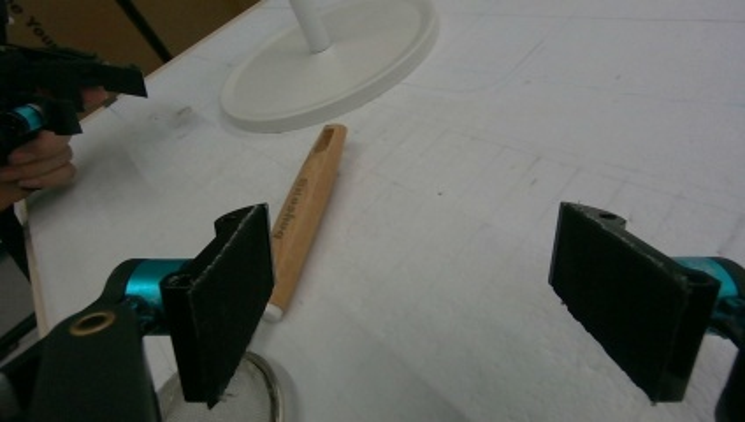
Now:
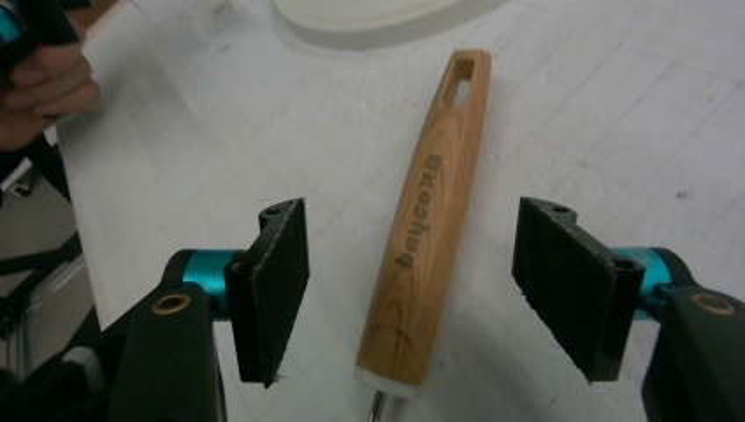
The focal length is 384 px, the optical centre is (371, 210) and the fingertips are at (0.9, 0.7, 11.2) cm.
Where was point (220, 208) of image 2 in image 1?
[164, 237]
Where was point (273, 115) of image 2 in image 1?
[211, 175]
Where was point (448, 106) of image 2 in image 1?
[316, 152]
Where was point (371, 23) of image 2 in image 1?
[283, 115]
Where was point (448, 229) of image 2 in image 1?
[308, 218]
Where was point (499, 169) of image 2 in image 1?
[350, 193]
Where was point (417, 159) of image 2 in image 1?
[294, 182]
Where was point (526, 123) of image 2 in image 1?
[368, 165]
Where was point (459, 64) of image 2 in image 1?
[327, 132]
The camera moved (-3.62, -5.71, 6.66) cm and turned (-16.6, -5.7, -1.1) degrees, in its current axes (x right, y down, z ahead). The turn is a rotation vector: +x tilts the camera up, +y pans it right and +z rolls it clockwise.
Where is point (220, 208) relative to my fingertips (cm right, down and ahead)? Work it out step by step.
Same point in image 1: (164, 237)
Lens distortion: small
With the camera's turn undone = (164, 237) rotated by (16.6, 5.7, 1.1) degrees = (208, 122)
Shift in y = 122 - 208 = -86 px
Pixels from centre = 122 - 210 = -88 px
Depth = (focal length * move down - pixels from centre * move ahead) / shift = (384 * (-5.71) - (-88) * 6.66) / (-86) = (-2192.64 - (-586.08)) / (-86) = -1606.56 / (-86) = 18.7 cm
Right of the camera = (x - centre x) * depth / focal length = (220 - 371) * 18.7 / 384 = -7.4 cm
Down from the camera = (y - centre y) * depth / focal length = (208 - 210) * 18.7 / 384 = -0.1 cm
Offset = (right, down, depth) - fingertips = (-7.4, -0.1, 18.7) - (0.9, 0.7, 11.2) = (-8.3, -0.8, 7.5) cm
Is that point where the fingertips would close? no
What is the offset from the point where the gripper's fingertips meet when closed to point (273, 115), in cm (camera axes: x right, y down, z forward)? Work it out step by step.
Same point in image 1: (211, 175)
Lens distortion: small
With the camera's turn undone = (211, 175) rotated by (16.6, 5.7, 1.1) degrees = (247, 57)
Shift in y = 57 - 115 = -58 px
Pixels from centre = 57 - 210 = -153 px
Depth = (focal length * move down - pixels from centre * move ahead) / shift = (384 * (-5.71) - (-153) * 6.66) / (-58) = (-2192.64 - (-1018.98)) / (-58) = -1173.66 / (-58) = 20.2 cm
Right of the camera = (x - centre x) * depth / focal length = (273 - 371) * 20.2 / 384 = -5.2 cm
Down from the camera = (y - centre y) * depth / focal length = (115 - 210) * 20.2 / 384 = -5.0 cm
Offset = (right, down, depth) - fingertips = (-5.2, -5.0, 20.2) - (0.9, 0.7, 11.2) = (-6.1, -5.7, 9.0) cm
Is that point where the fingertips would close? no
